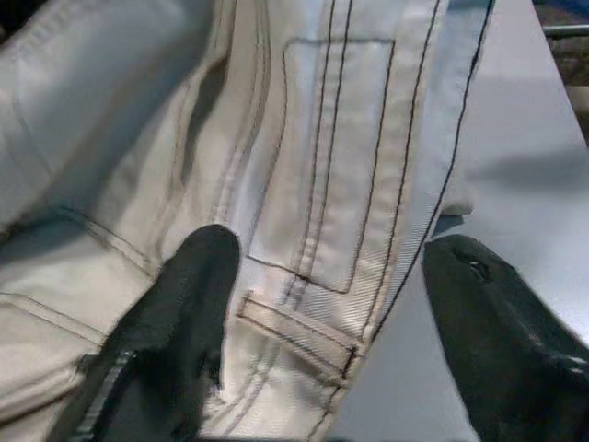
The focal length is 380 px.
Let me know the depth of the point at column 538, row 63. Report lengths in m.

0.300 m

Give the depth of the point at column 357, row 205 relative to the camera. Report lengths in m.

0.117 m

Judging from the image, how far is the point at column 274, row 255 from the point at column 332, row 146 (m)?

0.042 m

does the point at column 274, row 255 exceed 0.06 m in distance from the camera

Yes

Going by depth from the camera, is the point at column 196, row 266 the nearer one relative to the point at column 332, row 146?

Yes

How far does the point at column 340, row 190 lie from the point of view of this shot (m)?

0.119 m

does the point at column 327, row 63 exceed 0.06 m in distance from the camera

Yes

